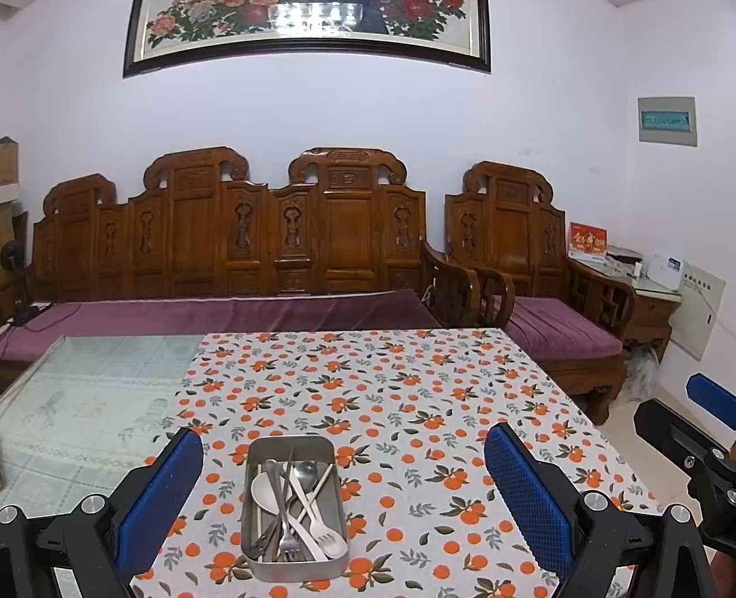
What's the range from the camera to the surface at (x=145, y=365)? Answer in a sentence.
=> By my estimate, the surface at (x=145, y=365) is 70.7 centimetres from the camera.
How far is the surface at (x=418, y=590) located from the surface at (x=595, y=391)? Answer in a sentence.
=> distance from the surface at (x=418, y=590) to the surface at (x=595, y=391) is roughly 131.3 centimetres
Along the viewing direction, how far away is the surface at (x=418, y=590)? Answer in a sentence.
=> By my estimate, the surface at (x=418, y=590) is 29.7 centimetres from the camera.
